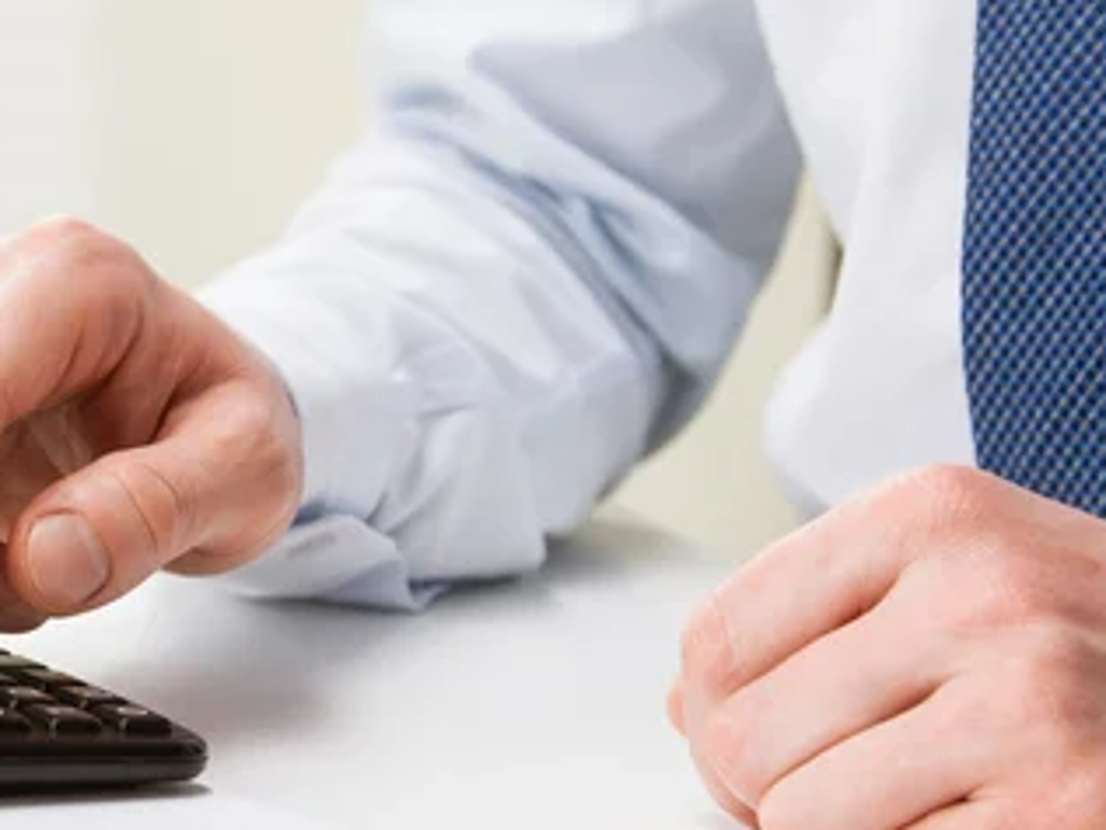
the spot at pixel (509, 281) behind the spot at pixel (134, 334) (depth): 190 mm
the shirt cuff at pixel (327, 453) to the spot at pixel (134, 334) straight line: 88 mm
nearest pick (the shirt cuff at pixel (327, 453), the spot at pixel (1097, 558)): the spot at pixel (1097, 558)
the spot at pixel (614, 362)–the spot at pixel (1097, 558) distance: 387 mm
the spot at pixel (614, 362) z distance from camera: 1061 mm
